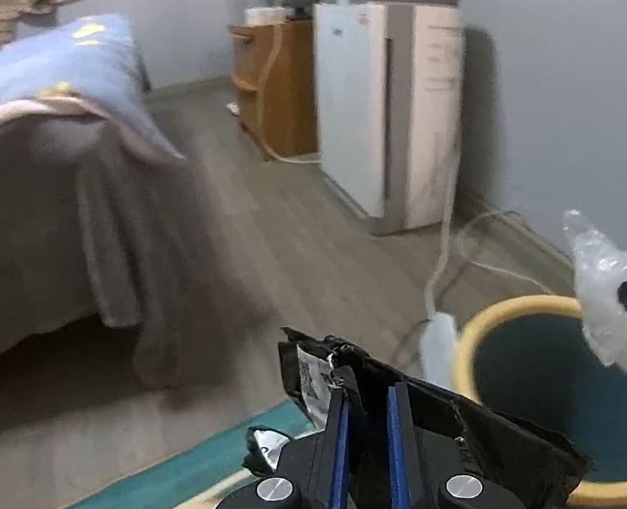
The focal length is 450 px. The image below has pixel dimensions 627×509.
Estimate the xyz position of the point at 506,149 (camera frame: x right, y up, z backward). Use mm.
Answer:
(445, 254, -971)

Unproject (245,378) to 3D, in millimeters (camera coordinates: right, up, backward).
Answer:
(-121, -212, -756)

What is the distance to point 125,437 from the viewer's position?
653 millimetres

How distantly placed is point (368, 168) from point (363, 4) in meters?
0.391

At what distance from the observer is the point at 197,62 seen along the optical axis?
2919mm

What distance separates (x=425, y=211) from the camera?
3.704 ft

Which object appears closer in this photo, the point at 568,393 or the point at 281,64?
the point at 568,393

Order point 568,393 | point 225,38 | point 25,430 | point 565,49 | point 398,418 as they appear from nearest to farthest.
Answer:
point 398,418, point 568,393, point 25,430, point 565,49, point 225,38

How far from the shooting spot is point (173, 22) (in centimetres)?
271.0

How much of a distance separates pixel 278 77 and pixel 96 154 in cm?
101.2

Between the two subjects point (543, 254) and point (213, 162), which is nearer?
point (543, 254)

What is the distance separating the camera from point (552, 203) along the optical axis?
871 mm

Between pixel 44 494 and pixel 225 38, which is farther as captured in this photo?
pixel 225 38

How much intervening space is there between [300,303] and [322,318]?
2.69 inches

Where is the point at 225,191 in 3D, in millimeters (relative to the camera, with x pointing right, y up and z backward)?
(-283, 204, -1422)

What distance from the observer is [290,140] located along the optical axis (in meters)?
1.608

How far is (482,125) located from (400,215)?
1.017 ft

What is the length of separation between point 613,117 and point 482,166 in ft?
1.395

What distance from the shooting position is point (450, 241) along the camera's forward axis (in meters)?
1.077

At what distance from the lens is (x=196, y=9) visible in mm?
2715

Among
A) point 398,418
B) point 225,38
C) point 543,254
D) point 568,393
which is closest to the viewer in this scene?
point 398,418

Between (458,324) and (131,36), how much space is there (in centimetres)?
147.6

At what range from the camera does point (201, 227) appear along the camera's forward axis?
4.049ft
